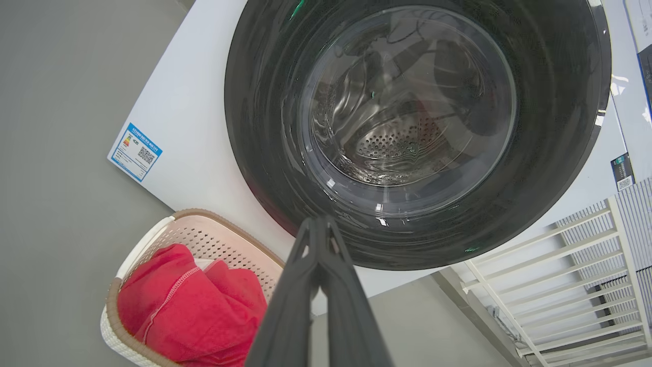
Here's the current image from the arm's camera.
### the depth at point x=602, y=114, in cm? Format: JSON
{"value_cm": 26.0}

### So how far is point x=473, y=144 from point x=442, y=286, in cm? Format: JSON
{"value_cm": 125.0}

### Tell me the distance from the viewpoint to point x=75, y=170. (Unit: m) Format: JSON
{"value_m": 0.401}

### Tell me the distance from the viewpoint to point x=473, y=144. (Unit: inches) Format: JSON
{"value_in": 14.4}

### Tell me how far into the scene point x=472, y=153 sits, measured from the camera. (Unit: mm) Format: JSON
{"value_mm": 371}

